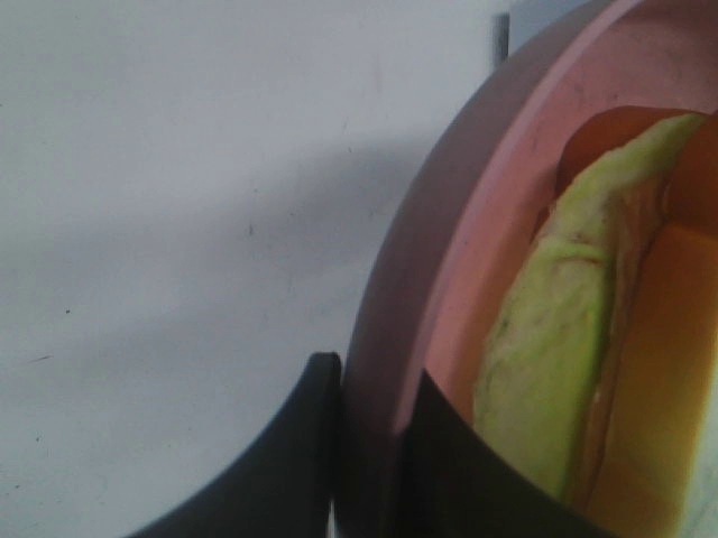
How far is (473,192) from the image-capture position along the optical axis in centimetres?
9.3

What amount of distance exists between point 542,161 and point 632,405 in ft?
0.212

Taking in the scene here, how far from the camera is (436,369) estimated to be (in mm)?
145

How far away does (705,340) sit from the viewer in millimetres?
127

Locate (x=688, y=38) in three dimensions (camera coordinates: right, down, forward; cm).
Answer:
(9.2, -5.8, 15.8)

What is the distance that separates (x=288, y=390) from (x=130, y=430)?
94 millimetres

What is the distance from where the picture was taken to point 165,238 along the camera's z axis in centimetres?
29.2

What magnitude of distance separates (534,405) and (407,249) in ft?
0.231

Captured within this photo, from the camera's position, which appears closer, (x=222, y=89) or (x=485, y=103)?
(x=485, y=103)

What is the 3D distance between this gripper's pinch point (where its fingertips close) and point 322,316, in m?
0.238

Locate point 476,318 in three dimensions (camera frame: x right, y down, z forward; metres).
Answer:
(0.031, 0.019, 0.148)

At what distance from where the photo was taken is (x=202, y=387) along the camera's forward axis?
32.3cm

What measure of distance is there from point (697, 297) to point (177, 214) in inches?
9.40

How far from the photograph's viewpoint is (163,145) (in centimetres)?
28.1

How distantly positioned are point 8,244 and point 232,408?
152 millimetres

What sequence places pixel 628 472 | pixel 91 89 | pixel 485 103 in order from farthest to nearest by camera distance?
pixel 91 89 > pixel 628 472 > pixel 485 103

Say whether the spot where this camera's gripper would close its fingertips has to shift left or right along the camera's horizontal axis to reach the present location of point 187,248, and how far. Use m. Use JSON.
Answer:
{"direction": "left", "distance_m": 0.091}

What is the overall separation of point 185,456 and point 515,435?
0.242 metres

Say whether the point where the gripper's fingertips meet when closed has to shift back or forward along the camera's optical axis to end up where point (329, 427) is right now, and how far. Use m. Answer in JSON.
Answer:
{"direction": "back", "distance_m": 0.030}

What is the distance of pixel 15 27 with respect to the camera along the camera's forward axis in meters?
0.238

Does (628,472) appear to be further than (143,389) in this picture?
No

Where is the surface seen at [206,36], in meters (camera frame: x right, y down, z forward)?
(-0.075, -0.105, 0.280)

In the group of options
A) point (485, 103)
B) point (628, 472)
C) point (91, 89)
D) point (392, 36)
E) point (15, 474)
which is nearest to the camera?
point (485, 103)

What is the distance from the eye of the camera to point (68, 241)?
269mm

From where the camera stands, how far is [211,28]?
281mm

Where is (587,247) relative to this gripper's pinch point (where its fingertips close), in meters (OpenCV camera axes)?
(0.058, -0.031, 0.024)

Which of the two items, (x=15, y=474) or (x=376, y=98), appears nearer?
(x=15, y=474)
